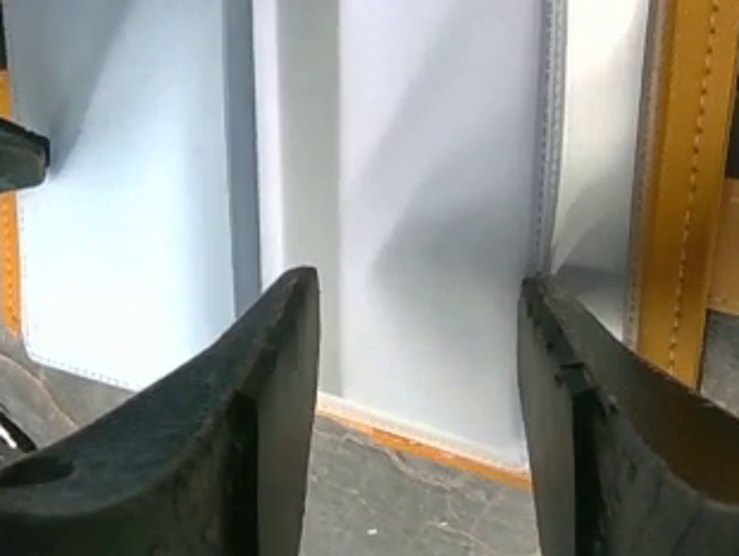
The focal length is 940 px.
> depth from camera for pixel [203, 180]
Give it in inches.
Around 7 in.
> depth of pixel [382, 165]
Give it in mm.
Around 157 mm.
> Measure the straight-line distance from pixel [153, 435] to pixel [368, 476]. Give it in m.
Around 0.11 m.
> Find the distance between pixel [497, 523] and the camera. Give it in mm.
Around 185 mm.
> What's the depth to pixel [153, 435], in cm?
Around 9 cm.
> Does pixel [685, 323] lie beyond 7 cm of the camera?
Yes.
